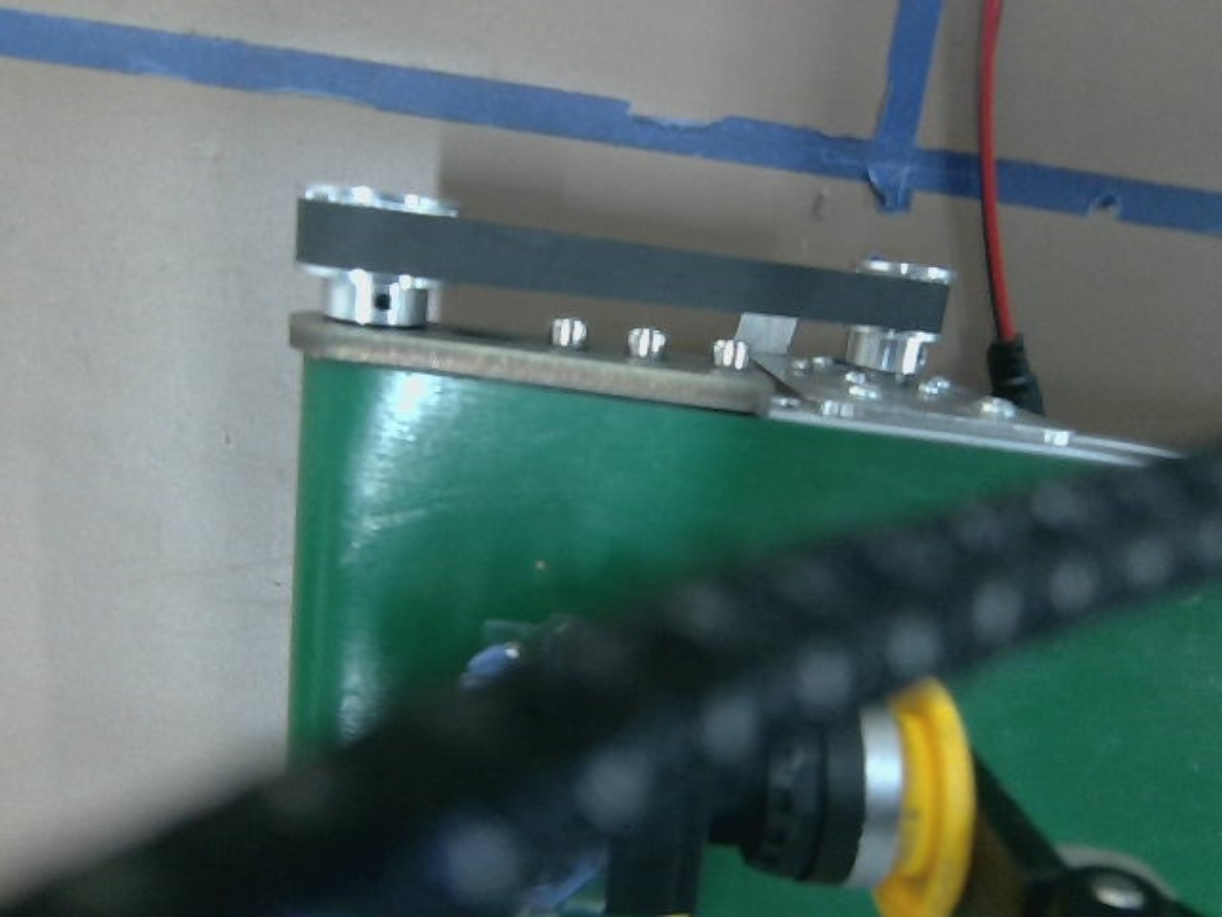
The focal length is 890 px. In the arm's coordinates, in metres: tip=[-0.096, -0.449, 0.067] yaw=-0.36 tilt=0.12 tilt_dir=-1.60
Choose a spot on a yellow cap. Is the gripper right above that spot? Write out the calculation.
Yellow cap: at (923, 887)
Spot straight below the gripper: (685, 779)
Error right in the image ≈ 0.033 m
Error up in the image ≈ -0.003 m
Image right, in the arm's axes = (cos(yaw), sin(yaw)) = (cos(-0.36), sin(-0.36)) = (0.936, -0.352)
Image up, in the arm's axes = (-sin(yaw), cos(yaw)) = (0.352, 0.936)
Move = error right × image right + error up × image up = 0.033 × (0.936, -0.352) + (-0.003) × (0.352, 0.936) = (0.030, -0.014) m
New position = tip + move = (-0.096, -0.449) + (0.030, -0.014) = (-0.066, -0.463) m
Length of the move = √(0.030² + (-0.014)²) = 0.033 m
Lined up (within 0.02 m)? 0.033 ≥ 0.02, so no
